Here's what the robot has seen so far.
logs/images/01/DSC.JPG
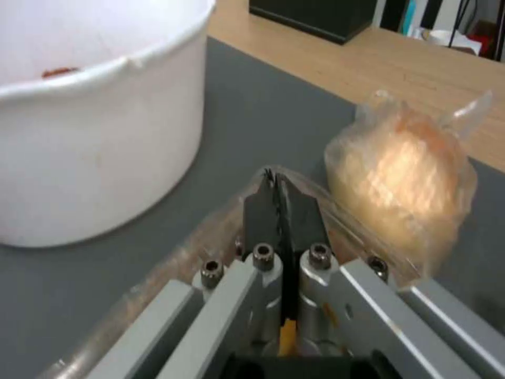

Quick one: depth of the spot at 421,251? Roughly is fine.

0.15 metres

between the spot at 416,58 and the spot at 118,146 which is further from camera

The spot at 416,58

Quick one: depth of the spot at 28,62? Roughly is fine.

0.24 metres

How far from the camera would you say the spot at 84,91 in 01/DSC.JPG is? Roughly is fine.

0.11 metres

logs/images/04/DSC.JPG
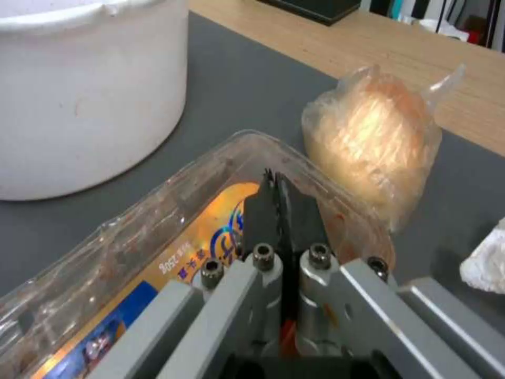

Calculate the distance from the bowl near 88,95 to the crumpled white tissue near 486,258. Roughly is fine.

0.22 metres

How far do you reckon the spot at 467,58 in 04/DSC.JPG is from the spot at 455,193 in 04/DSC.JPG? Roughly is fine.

0.25 metres

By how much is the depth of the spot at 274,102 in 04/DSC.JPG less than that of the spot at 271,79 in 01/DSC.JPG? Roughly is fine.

0.06 metres

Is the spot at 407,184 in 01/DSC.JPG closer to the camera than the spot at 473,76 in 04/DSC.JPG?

Yes

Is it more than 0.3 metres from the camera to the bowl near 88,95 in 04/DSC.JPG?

No

